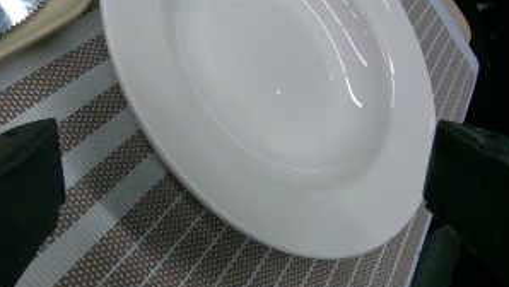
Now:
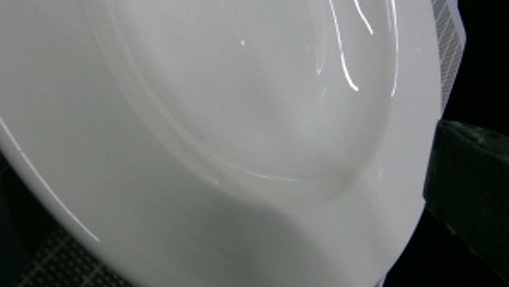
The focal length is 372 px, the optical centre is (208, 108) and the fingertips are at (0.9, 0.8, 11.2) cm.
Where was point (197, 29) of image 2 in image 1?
[240, 76]
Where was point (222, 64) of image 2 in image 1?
[260, 97]
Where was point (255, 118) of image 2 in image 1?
[286, 132]
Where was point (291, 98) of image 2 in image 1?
[311, 116]
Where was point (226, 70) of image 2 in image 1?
[263, 101]
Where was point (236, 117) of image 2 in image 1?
[273, 131]
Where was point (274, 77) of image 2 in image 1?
[296, 103]
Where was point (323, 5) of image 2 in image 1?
[329, 50]
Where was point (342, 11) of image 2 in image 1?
[343, 52]
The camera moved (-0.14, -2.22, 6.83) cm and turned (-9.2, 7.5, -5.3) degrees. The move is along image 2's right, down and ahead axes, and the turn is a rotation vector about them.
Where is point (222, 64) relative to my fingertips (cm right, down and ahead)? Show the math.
In image 1: (260, 97)
Lens distortion: small
Corrected for the turn = (260, 97) rotated by (9.2, -7.5, 5.3) degrees = (215, 39)
Shift in y = 39 - 64 = -25 px
Pixels from centre = 39 - 108 = -69 px
Depth = (focal length * move down - pixels from centre * move ahead) / shift = (372 * (-2.22) - (-69) * 6.83) / (-25) = (-825.84 - (-471.27)) / (-25) = -354.57 / (-25) = 14.2 cm
Right of the camera = (x - centre x) * depth / focal length = (222 - 208) * 14.2 / 372 = 0.5 cm
Down from the camera = (y - centre y) * depth / focal length = (64 - 108) * 14.2 / 372 = -1.7 cm
Offset = (right, down, depth) - fingertips = (0.5, -1.7, 14.2) - (0.9, 0.8, 11.2) = (-0.4, -2.5, 3.0) cm
Would the fingertips close on that exact spot? no
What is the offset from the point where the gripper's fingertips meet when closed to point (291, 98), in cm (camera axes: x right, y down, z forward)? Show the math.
In image 1: (311, 116)
Lens distortion: small
Corrected for the turn = (311, 116) rotated by (9.2, -7.5, 5.3) degrees = (262, 64)
Shift in y = 64 - 98 = -34 px
Pixels from centre = 64 - 108 = -44 px
Depth = (focal length * move down - pixels from centre * move ahead) / shift = (372 * (-2.22) - (-44) * 6.83) / (-34) = (-825.84 - (-300.52)) / (-34) = -525.32 / (-34) = 15.5 cm
Right of the camera = (x - centre x) * depth / focal length = (291 - 208) * 15.5 / 372 = 3.5 cm
Down from the camera = (y - centre y) * depth / focal length = (98 - 108) * 15.5 / 372 = -0.4 cm
Offset = (right, down, depth) - fingertips = (3.5, -0.4, 15.5) - (0.9, 0.8, 11.2) = (2.6, -1.2, 4.3) cm
Would the fingertips close on that exact spot? no
